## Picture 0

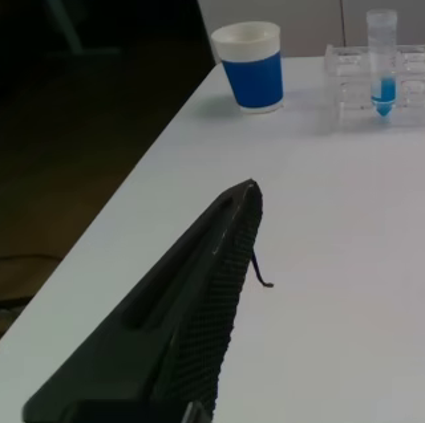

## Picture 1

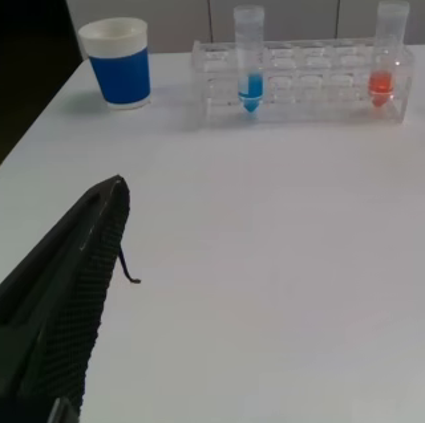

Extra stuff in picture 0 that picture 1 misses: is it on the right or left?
left
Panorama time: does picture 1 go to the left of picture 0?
no
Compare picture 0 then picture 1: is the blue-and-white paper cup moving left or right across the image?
left
